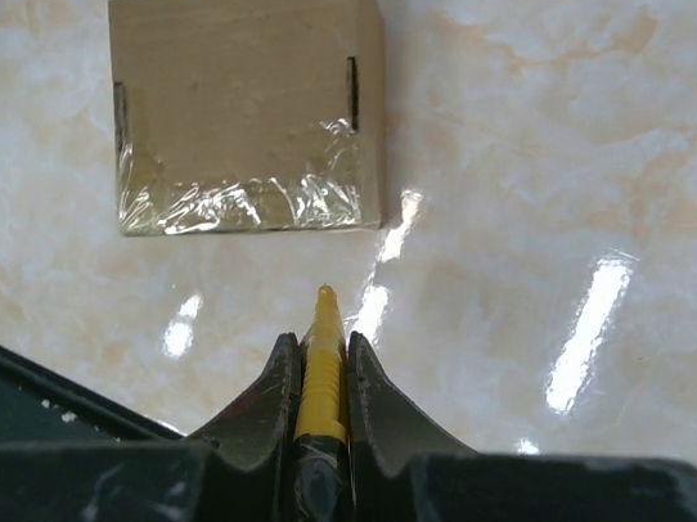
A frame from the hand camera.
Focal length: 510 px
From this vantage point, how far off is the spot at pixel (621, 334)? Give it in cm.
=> 23.8cm
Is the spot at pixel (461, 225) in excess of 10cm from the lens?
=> Yes
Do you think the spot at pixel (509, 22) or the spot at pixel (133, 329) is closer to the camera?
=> The spot at pixel (509, 22)
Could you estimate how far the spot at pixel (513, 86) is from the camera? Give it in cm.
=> 24.1cm
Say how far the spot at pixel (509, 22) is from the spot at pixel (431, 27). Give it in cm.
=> 3.7cm
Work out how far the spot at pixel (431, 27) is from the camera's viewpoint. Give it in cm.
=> 24.8cm
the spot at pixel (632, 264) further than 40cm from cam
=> No
